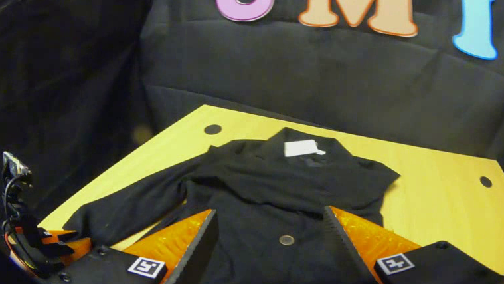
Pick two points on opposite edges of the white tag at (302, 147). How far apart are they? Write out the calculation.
Actual size ≈ 7.9 cm
Opposite edges: (284, 149), (317, 147)
Size in the image = sqrt((317 - 284)^2 + (149 - 147)^2) = 33 px
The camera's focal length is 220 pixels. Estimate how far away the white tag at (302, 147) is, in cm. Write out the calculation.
Distance = focal length * actual size / size in the image = 220 * 7.9 / 33 = 52.7 cm
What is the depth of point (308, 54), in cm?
61.9
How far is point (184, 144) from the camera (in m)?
0.508
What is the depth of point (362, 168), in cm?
40.3
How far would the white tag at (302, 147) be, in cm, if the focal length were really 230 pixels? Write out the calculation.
Distance = focal length * actual size / size in the image = 230 * 7.9 / 33 = 55.1 cm
